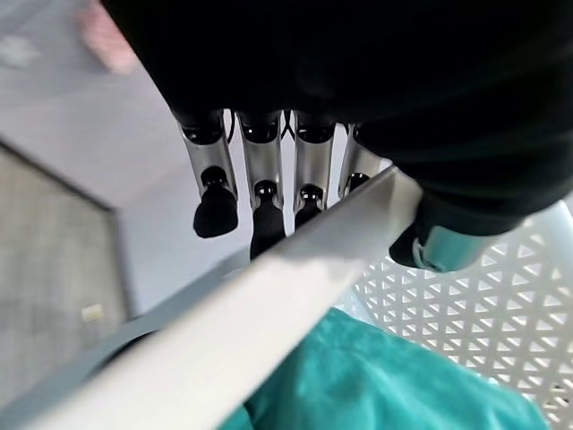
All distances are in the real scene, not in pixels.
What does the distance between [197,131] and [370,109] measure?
0.084m

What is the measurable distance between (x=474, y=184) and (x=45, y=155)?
1.723 meters

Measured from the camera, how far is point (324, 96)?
0.065m

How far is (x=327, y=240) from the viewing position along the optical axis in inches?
3.31

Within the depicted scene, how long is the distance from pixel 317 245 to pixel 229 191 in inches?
3.04

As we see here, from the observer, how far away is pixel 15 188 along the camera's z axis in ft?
3.734

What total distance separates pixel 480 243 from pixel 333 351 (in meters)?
0.082

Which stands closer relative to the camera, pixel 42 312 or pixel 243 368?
pixel 243 368

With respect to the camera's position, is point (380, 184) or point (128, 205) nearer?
point (380, 184)

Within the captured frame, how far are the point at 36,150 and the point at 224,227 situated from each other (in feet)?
5.277

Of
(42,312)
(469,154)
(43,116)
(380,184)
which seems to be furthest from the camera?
(43,116)

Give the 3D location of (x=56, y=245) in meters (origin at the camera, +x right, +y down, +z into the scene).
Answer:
(-0.997, 0.055, 1.189)

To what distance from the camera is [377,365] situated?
131mm

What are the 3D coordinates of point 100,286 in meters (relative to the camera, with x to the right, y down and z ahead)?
(-0.861, 0.243, 1.263)

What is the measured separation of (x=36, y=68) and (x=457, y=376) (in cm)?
153.9

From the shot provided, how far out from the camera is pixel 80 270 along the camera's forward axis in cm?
123.3

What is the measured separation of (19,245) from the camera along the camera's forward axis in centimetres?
101.9

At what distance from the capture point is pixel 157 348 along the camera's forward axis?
0.199 ft

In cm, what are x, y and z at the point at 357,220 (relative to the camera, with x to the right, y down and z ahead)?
(2.1, -0.4, 9.0)

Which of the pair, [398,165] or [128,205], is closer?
[398,165]

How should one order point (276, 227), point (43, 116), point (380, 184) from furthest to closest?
point (43, 116), point (276, 227), point (380, 184)

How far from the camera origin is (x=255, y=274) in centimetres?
7.3

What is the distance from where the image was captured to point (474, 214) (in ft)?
0.249
